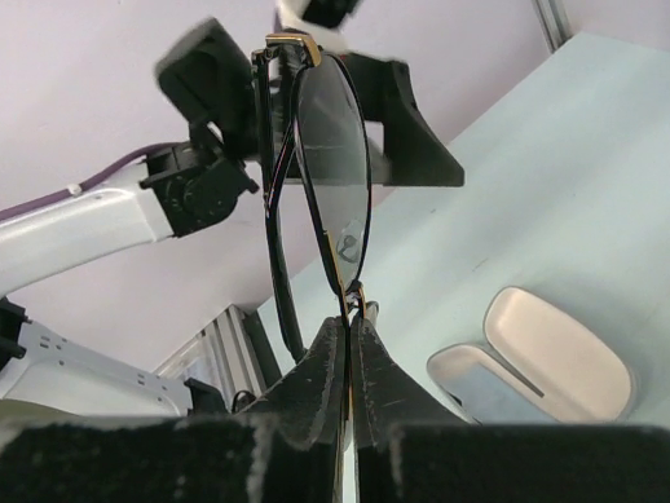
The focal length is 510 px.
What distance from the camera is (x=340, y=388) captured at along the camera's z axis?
0.092 m

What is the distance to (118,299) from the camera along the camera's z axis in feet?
2.763

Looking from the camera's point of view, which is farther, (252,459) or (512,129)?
(512,129)

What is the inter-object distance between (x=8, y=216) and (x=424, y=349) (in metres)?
0.455

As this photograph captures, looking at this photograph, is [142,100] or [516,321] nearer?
[516,321]

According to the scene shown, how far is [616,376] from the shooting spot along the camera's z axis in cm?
45.2

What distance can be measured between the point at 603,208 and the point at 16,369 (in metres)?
0.635

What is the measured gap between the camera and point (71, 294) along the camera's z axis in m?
0.813

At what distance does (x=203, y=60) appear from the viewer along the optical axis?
1.078 feet

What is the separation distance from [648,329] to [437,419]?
1.657 feet

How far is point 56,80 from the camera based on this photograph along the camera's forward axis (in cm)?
65.7

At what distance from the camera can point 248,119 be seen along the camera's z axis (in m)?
0.365

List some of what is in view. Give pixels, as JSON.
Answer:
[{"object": "sunglasses", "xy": [329, 163]}]

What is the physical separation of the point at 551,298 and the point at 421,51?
17.83 inches

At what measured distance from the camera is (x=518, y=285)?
0.600 meters

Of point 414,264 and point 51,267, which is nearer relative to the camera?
point 51,267

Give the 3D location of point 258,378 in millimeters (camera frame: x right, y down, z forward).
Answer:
(-117, 194, 772)

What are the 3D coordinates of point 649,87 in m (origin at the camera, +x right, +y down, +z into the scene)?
(0.419, -0.219, 0.659)
